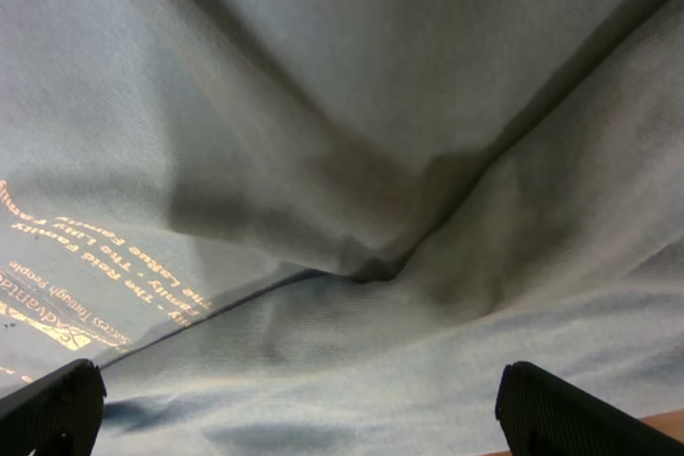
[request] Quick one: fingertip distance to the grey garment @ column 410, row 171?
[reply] 5.9 centimeters
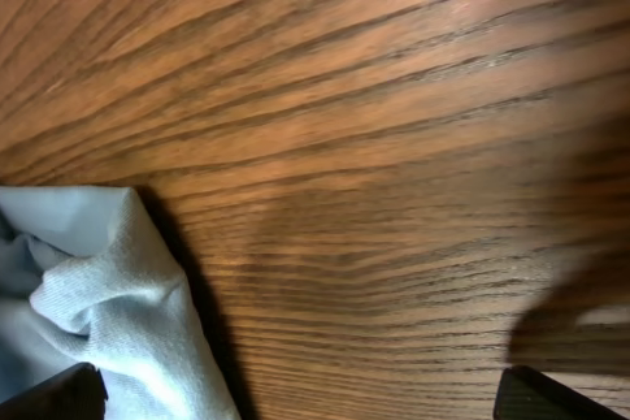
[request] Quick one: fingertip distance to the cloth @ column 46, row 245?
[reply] 13.2 centimeters
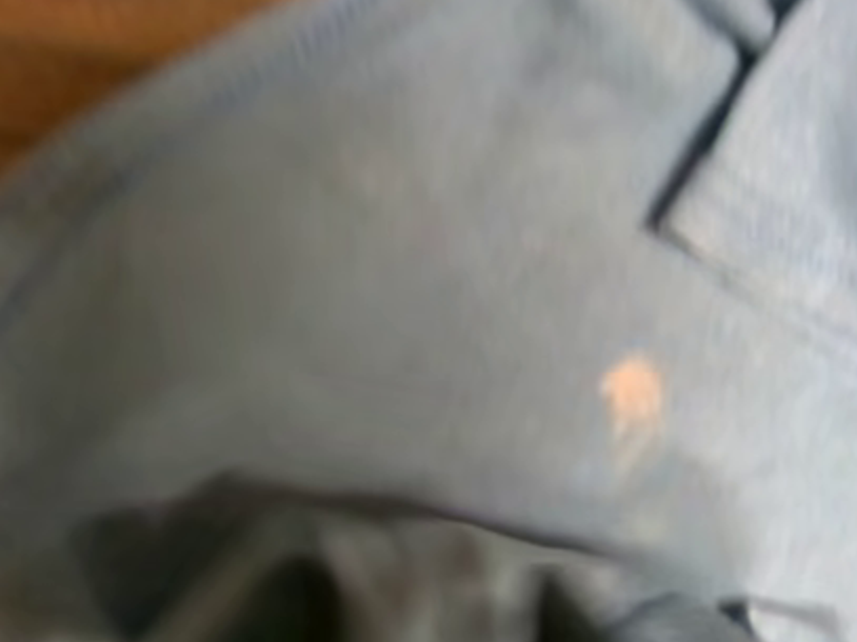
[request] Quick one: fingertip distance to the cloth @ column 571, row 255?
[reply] 6.8 centimeters
